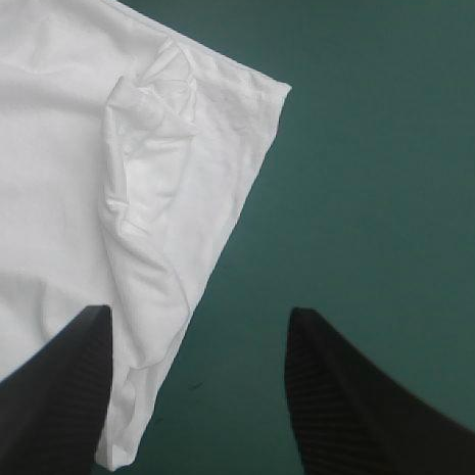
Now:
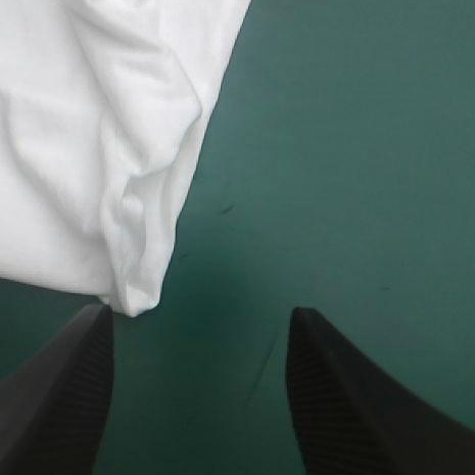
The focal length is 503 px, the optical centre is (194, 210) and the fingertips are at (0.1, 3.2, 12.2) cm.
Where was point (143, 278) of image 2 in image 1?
[125, 439]
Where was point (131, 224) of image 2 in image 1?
[124, 406]
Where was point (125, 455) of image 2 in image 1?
out of view
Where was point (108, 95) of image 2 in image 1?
[121, 297]
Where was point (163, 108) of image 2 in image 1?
[161, 316]
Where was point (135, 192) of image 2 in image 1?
[131, 380]
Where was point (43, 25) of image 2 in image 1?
[79, 226]
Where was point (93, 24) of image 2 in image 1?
[118, 242]
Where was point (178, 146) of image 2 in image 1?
[168, 347]
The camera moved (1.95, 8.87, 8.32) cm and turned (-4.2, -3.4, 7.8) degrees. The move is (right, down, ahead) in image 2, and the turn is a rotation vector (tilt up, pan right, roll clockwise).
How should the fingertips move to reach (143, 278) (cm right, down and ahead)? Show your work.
Match in image 1: (125, 439)
Lens distortion: small
Corrected for the turn = (125, 439) rotated by (4.2, 3.4, -7.8) degrees = (185, 400)
Disparity in y = 400 − 278 = 122 px
Pixels from centre = 400 − 210 = 190 px
Depth = (focal length × move down − pixels from centre × move ahead) / disparity = (503 × 8.87 − 190 × 8.32) / 122 = (4461.61 − 1580.8) / 122 = 2880.81 / 122 = 23.6 cm
Right of the camera = (x − centre x) × depth / focal length = (143 − 194) × 23.6 / 503 = -2.4 cm
Down from the camera = (y − centre y) × depth / focal length = (278 − 210) × 23.6 / 503 = 3.2 cm
From the fingertips = (right, down, depth) − fingertips = (-2.4, 3.2, 23.6) − (0.1, 3.2, 12.2) = (-2.5, 0.0, 11.4) cm
If I closed now, would that point be between the fingertips? no
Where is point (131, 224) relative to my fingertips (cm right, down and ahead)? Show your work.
Match in image 1: (124, 406)
Lens distortion: small
Corrected for the turn = (124, 406) rotated by (4.2, 3.4, -7.8) degrees = (179, 369)
Disparity in y = 369 − 224 = 145 px
Pixels from centre = 369 − 210 = 159 px
Depth = (focal length × move down − pixels from centre × move ahead) / disparity = (503 × 8.87 − 159 × 8.32) / 145 = (4461.61 − 1322.88) / 145 = 3138.73 / 145 = 21.6 cm
Right of the camera = (x − centre x) × depth / focal length = (131 − 194) × 21.6 / 503 = -2.7 cm
Down from the camera = (y − centre y) × depth / focal length = (224 − 210) × 21.6 / 503 = 0.6 cm
From the fingertips = (right, down, depth) − fingertips = (-2.7, 0.6, 21.6) − (0.1, 3.2, 12.2) = (-2.8, -2.6, 9.4) cm
If I closed now, would that point be between the fingertips? no
